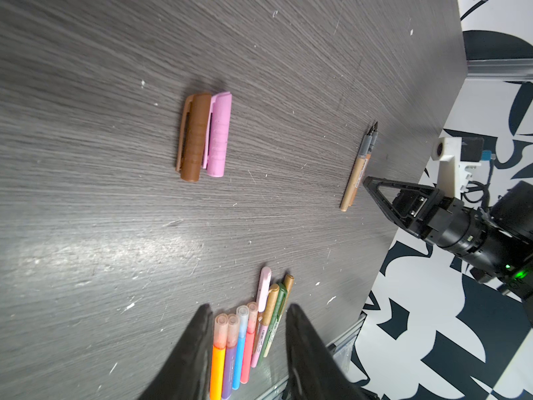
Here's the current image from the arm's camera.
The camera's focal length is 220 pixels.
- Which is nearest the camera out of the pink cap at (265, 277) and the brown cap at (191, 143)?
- the brown cap
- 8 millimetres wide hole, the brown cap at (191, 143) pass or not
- no
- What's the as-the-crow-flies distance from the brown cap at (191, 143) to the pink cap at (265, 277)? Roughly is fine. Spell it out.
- one hundred seventy-nine millimetres
